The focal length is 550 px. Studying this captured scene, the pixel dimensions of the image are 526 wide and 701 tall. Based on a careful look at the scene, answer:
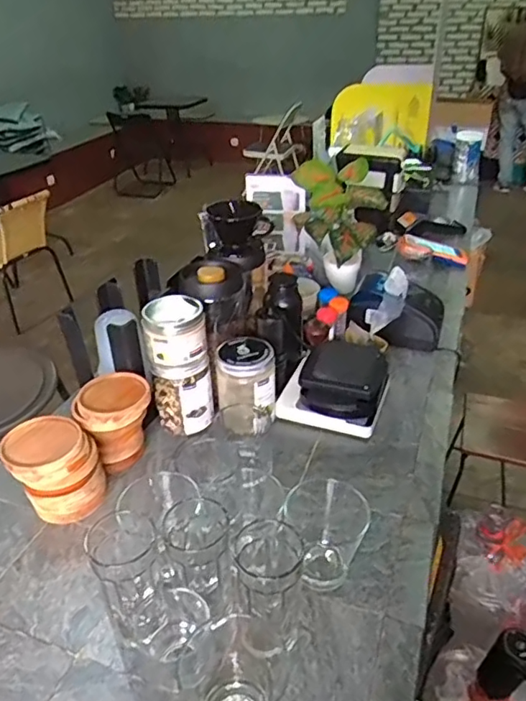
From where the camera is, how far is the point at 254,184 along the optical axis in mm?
1451

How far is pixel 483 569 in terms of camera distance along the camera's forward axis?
1317 millimetres

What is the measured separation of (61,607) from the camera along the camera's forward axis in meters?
0.631

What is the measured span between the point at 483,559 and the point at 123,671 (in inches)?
40.58

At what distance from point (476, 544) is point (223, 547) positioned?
98.3 centimetres

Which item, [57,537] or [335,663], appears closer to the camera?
[335,663]

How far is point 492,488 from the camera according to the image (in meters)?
2.121

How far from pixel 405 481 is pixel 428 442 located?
0.341 feet

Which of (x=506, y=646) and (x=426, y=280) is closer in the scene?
(x=506, y=646)

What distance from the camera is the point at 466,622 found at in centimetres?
129.2

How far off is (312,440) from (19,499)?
439 mm

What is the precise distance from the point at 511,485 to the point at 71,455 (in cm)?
185.6

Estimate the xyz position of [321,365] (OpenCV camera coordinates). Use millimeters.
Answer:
(97, 26, 906)

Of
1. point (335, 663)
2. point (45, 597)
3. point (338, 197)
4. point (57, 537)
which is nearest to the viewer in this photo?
point (335, 663)

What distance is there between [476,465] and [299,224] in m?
1.390

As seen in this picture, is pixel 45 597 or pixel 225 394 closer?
pixel 45 597

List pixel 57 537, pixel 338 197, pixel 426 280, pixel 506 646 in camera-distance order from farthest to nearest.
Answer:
pixel 426 280 → pixel 338 197 → pixel 506 646 → pixel 57 537

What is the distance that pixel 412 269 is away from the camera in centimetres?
131.4

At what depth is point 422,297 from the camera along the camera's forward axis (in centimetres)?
112.0

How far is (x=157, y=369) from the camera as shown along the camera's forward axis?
0.832 m

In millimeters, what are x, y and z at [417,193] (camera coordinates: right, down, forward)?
(490, -500, 1746)

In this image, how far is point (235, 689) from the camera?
53.2cm

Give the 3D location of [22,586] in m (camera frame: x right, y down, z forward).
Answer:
(-0.289, 0.284, 0.659)
